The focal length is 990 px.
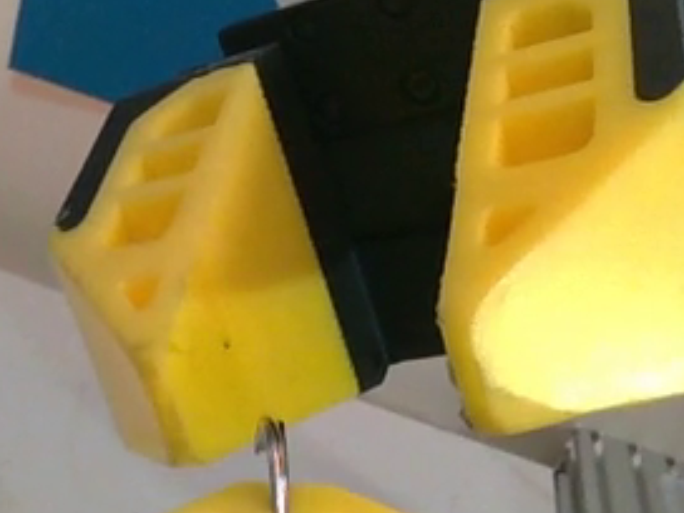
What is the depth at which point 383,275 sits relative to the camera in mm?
178

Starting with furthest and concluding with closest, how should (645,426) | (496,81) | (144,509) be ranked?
(645,426)
(144,509)
(496,81)

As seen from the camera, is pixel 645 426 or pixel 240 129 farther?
pixel 645 426

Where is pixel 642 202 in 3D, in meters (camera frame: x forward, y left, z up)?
(0.100, -0.029, 0.005)

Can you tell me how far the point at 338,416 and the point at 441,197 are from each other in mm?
543

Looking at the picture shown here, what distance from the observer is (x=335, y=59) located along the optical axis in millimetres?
166

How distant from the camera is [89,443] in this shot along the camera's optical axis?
0.60 meters

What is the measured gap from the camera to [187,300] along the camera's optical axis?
0.11 meters

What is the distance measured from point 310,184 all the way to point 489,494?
21.86 inches

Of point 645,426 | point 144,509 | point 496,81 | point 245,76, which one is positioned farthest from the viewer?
point 645,426

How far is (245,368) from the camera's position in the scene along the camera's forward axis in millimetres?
124

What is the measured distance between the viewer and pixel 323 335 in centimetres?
15.3

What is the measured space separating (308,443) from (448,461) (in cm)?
10.2

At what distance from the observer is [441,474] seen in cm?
68.1

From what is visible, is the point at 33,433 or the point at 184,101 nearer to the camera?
the point at 184,101

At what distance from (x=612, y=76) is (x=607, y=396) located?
0.117 feet

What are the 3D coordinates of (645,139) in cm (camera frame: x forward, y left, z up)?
(10.0, -3.0, 1.2)

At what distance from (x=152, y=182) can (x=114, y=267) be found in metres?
0.02

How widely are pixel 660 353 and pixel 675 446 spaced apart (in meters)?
0.72

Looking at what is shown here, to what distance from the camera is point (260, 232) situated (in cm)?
13.7

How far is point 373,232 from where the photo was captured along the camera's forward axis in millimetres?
176

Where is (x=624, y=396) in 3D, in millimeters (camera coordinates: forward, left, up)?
(101, -28, -14)

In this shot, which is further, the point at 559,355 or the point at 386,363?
the point at 386,363
